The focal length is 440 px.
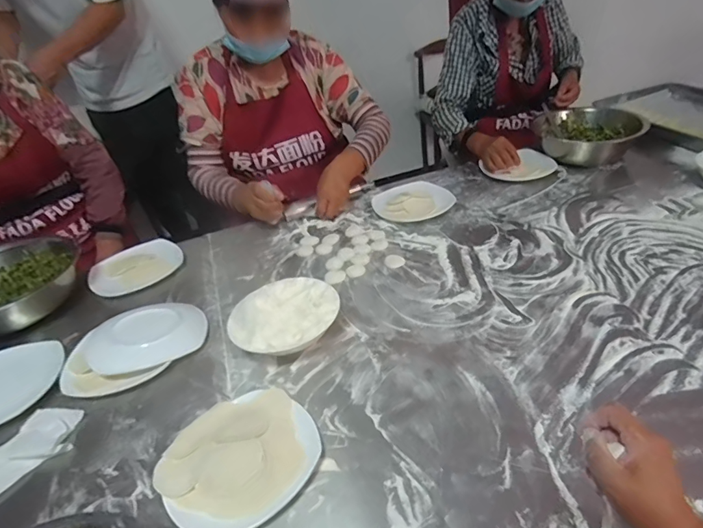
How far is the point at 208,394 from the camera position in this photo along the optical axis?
2.209 ft

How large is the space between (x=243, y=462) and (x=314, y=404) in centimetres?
12.0

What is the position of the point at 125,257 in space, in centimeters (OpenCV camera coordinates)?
(-48.6, -0.8, 103.0)

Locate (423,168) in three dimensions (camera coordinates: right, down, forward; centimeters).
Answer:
(44.6, -56.8, 265.5)

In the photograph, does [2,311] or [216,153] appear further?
[216,153]

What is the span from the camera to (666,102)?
1.412 meters

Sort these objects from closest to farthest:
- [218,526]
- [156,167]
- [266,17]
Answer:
[218,526]
[266,17]
[156,167]

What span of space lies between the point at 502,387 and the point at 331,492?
0.861 feet

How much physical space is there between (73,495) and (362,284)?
1.682ft

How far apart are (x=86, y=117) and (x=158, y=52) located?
1.255ft

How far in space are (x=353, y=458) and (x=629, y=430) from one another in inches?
12.42

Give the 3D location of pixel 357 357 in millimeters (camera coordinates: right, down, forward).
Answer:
(13, 146, 673)

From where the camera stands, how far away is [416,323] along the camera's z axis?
71.4cm

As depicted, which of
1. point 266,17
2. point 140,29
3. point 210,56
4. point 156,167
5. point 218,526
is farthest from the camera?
point 156,167

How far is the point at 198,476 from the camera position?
0.525m

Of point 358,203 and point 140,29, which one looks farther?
point 140,29

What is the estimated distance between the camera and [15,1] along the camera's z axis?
1.597 meters

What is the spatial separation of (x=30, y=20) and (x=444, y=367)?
5.975 ft

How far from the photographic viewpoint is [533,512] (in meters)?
0.433

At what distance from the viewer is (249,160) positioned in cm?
122.0

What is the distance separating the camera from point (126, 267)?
1013mm

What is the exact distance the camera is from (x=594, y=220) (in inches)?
35.20

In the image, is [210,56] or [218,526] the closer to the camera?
[218,526]
